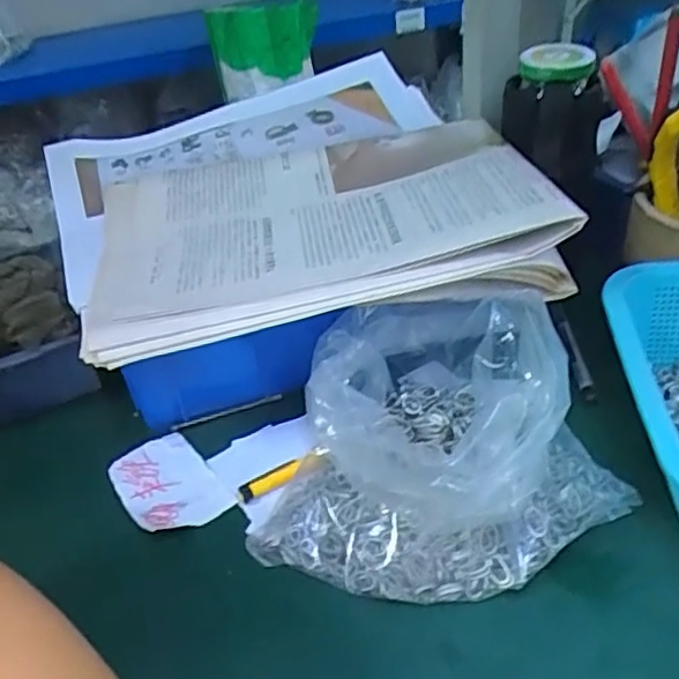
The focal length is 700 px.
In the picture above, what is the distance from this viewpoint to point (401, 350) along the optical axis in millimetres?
432

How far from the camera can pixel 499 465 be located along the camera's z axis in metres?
0.316

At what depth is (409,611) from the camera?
1.145 ft

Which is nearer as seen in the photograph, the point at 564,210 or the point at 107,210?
the point at 564,210

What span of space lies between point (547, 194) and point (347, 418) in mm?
175

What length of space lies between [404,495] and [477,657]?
0.265 ft

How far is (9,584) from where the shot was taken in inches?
11.24

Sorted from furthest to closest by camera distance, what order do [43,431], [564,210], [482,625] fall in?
[43,431]
[564,210]
[482,625]

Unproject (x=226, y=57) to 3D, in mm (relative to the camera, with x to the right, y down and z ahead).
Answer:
(-282, -708, 1764)

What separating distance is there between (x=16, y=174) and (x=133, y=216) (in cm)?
234.5

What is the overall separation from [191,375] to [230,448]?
70mm

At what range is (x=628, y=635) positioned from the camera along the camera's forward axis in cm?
32.9

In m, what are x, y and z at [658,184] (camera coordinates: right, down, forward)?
(0.196, -0.095, 0.431)

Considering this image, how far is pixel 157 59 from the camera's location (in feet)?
8.097

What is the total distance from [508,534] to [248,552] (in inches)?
5.44

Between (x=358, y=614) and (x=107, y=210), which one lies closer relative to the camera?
(x=358, y=614)

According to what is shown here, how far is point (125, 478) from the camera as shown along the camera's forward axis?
0.432 meters

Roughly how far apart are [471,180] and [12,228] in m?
2.174

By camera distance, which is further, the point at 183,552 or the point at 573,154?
the point at 573,154

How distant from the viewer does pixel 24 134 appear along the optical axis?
7.951ft

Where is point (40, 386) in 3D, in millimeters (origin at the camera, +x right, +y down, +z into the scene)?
(-201, 32, 474)

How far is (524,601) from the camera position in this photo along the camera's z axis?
347 millimetres

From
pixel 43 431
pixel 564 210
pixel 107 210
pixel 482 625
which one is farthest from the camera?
pixel 107 210
